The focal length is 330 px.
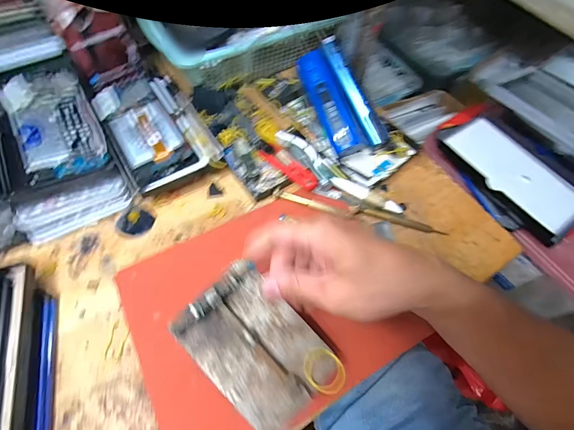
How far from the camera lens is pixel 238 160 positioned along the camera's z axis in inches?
15.96

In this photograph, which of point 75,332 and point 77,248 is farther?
point 77,248

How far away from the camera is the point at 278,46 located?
0.439 metres

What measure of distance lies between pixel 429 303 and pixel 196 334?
176 millimetres

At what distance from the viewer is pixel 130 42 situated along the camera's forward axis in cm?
41.5

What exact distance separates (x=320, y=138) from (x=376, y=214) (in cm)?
12.8

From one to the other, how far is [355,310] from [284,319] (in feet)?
0.231

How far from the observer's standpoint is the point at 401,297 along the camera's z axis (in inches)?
8.77

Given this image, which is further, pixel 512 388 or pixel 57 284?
pixel 57 284

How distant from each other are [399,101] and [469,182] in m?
0.235

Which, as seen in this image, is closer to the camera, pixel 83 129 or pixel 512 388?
pixel 512 388

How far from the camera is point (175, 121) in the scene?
1.307 feet

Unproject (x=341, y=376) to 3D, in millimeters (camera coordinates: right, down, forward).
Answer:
(44, 128, 259)

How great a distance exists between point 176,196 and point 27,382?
208 millimetres

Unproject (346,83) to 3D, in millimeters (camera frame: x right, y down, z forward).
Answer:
(74, -163, 406)

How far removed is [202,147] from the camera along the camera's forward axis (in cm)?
38.2

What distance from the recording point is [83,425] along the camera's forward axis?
27.9cm

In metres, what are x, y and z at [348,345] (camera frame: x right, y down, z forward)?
(0.058, 0.123, 0.307)

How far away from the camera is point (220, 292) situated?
0.265 m

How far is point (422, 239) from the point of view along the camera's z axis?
1.203 feet

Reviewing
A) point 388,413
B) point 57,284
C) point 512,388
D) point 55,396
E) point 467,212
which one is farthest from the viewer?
point 388,413

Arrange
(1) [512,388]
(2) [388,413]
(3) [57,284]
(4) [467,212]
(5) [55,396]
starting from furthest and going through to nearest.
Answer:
(2) [388,413] → (4) [467,212] → (3) [57,284] → (5) [55,396] → (1) [512,388]

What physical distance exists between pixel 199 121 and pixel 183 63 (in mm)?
66
